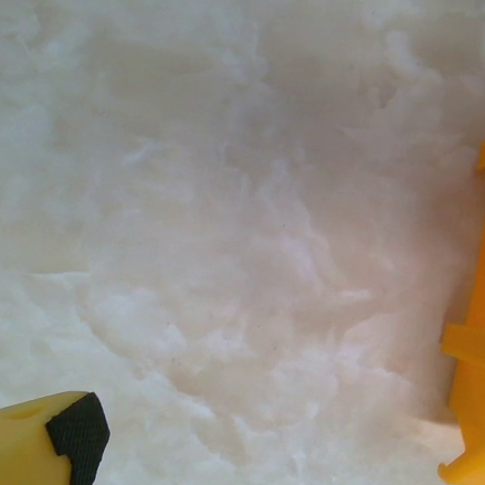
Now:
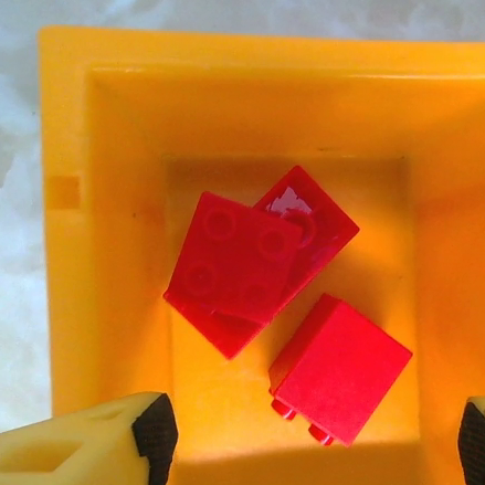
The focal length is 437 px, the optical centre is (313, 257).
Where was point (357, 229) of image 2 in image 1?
out of view
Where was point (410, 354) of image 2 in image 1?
out of view
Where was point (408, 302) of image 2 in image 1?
out of view
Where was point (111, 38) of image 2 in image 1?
out of view
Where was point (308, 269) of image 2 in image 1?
out of view
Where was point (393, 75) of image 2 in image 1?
out of view
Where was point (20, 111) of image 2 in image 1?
[410, 59]
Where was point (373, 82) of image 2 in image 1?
out of view
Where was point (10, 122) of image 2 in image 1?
[401, 65]
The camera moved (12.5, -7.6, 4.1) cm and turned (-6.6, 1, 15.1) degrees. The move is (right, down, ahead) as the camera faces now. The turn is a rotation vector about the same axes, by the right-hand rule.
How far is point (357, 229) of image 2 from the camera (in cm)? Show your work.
Same point in image 1: out of view, so can't triangulate
Estimated depth ≈ 15.3 cm
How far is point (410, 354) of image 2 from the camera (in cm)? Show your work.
Same point in image 1: out of view, so can't triangulate
Estimated depth ≈ 14.7 cm
